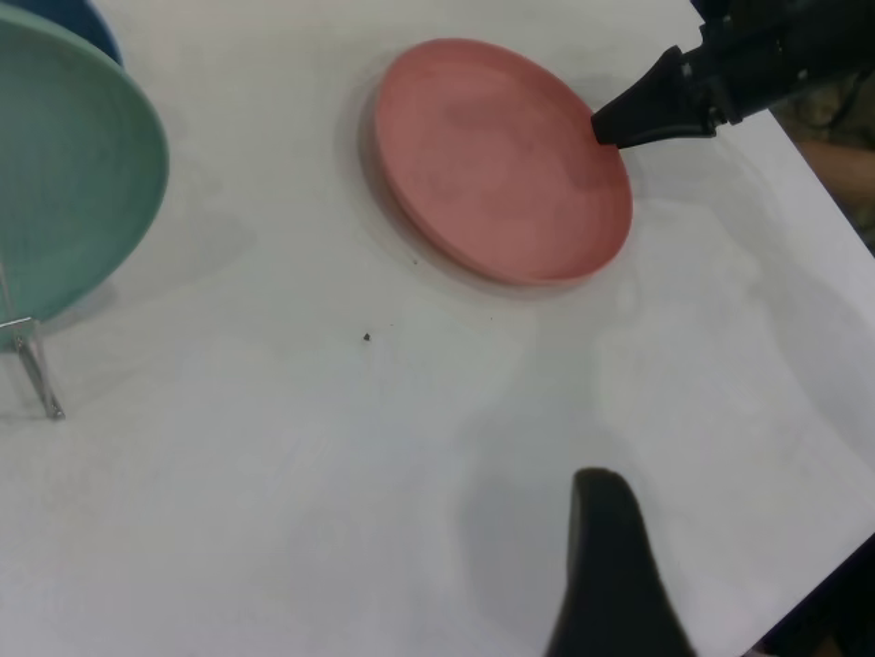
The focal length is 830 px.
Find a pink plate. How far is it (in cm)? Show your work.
Position in the image: (496, 164)
Edges: (396, 60), (602, 266)
Span in pixels = √((602 - 396)² + (266 - 60)²) = 291 px
True span ≈ 19.8 cm
Distance from the camera = focal length · true span / span in pixels = 830 · 19.8 / 291 = 56.5 cm
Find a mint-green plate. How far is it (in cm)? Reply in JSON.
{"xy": [84, 144], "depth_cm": 32.4}
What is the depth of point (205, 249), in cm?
46.2
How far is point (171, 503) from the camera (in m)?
0.39
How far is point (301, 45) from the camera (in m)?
0.56
